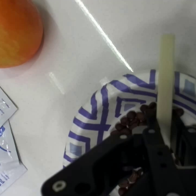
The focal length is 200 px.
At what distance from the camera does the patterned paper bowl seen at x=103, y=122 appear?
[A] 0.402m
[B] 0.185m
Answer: [B]
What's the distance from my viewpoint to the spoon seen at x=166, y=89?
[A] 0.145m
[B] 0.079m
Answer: [A]
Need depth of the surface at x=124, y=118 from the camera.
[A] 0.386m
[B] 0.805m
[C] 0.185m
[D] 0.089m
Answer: [C]
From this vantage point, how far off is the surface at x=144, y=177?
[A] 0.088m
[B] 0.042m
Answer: [A]
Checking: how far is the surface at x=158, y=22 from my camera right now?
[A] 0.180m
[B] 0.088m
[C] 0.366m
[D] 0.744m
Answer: [A]
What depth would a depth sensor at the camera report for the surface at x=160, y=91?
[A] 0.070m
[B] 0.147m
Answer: [B]
